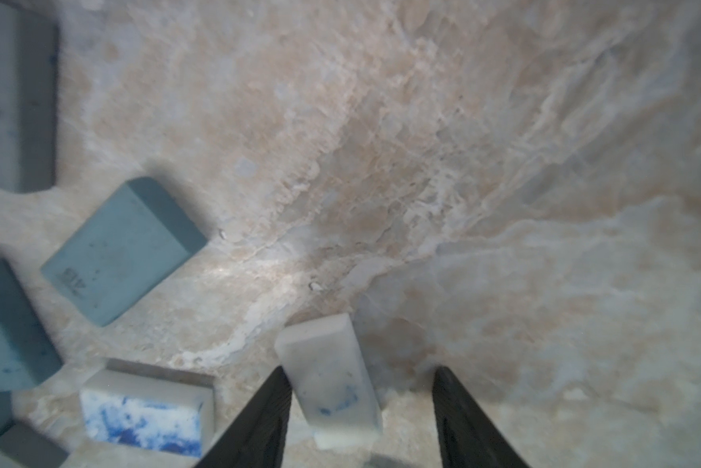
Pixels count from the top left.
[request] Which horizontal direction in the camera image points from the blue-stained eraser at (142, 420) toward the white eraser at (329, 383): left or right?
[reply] right
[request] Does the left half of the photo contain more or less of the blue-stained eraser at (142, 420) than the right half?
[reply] more
